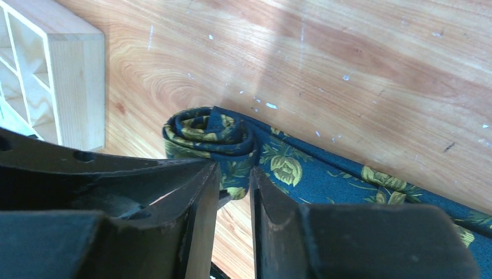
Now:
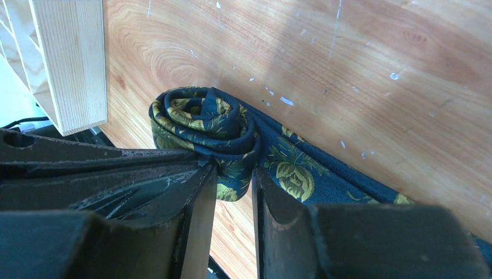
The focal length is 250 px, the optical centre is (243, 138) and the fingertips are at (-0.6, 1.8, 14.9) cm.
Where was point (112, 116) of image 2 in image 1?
[110, 141]
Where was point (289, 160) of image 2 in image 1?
[280, 153]
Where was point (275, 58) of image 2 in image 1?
[259, 73]
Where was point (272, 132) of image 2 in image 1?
[264, 133]
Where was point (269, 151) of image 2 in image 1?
[263, 149]
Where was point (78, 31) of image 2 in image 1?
[83, 66]
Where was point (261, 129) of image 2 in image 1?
[256, 132]
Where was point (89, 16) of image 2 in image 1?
[93, 53]
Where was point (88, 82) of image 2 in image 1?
[89, 110]
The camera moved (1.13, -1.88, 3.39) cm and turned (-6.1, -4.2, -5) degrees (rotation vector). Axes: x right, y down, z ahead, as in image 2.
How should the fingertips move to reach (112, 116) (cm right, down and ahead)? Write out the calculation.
Same point in image 1: (110, 141)
Lens distortion: small
Without the rotation = (110, 141) rotated by (6.1, 4.2, 5) degrees = (133, 104)
Disparity in x = 133 - 112 = 21 px
Pixels from centre = 133 - 243 = -110 px
Depth = (focal length * move right - pixels from centre * move ahead) / disparity = (250 * 1.13 - (-110) * 3.39) / 21 = (282.5 - (-372.9)) / 21 = 655.4 / 21 = 31.2 cm
Right of the camera ≈ -16.5 cm
Down from the camera ≈ -2.7 cm
From the fingertips = (right, down, depth) - fingertips = (-16.5, -2.7, 31.2) - (-0.6, 1.8, 14.9) = (-15.9, -4.5, 16.3) cm
Between the fingers? no
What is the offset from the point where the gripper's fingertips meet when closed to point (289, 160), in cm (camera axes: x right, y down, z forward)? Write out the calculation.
Same point in image 1: (280, 153)
Lens distortion: small
Without the rotation = (280, 153) rotated by (6.1, 4.2, 5) degrees = (299, 130)
Disparity in y = 130 - 160 = -30 px
Pixels from centre = 130 - 138 = -8 px
Depth = (focal length * move down - pixels from centre * move ahead) / disparity = (250 * (-1.88) - (-8) * 3.39) / (-30) = (-470 - (-27.12)) / (-30) = -442.88 / (-30) = 14.8 cm
Right of the camera = (x - centre x) * depth / focal length = (289 - 243) * 14.8 / 250 = 2.7 cm
Down from the camera = (y - centre y) * depth / focal length = (160 - 138) * 14.8 / 250 = 1.3 cm
From the fingertips = (right, down, depth) - fingertips = (2.7, 1.3, 14.8) - (-0.6, 1.8, 14.9) = (3.3, -0.5, -0.1) cm
Between the fingers? maybe
